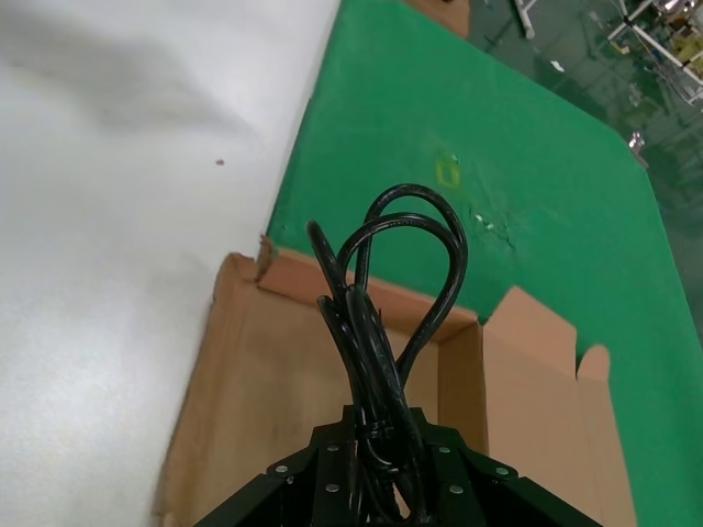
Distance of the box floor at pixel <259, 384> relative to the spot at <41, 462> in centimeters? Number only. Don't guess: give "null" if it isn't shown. 12.8
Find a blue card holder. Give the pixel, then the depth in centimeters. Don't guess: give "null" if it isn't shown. null
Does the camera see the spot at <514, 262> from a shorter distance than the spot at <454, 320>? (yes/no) No.
